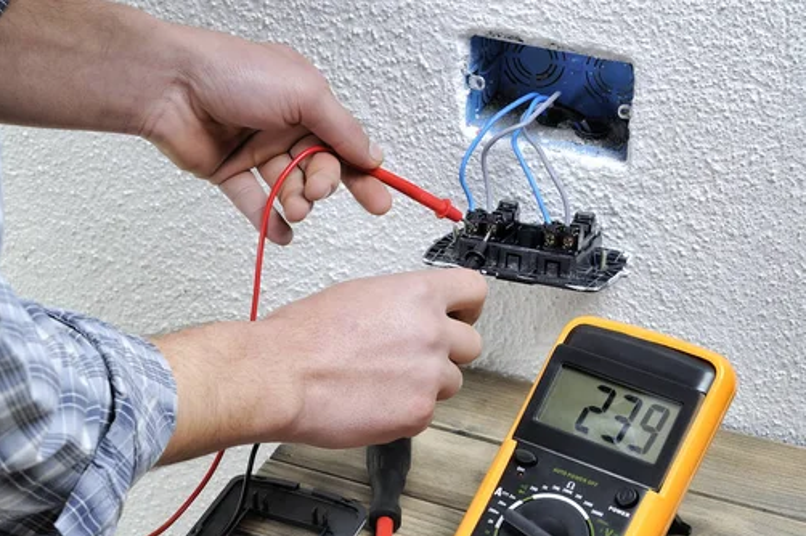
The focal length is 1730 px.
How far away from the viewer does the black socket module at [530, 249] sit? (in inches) 37.3 in
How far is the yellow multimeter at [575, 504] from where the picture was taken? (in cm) 85.6 cm
